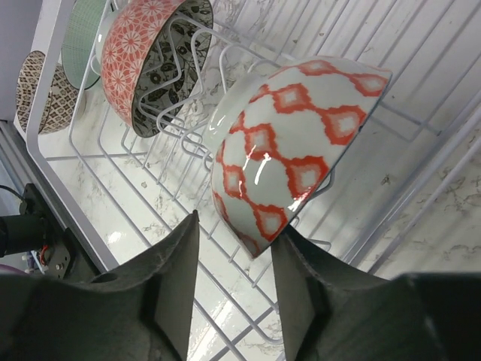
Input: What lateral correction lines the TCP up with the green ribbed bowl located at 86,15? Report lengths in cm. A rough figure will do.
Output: Estimate: 18 centimetres to the left.
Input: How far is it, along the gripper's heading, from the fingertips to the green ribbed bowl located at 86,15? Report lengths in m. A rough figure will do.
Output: 0.30 metres ahead.
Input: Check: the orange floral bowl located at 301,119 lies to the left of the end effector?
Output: No
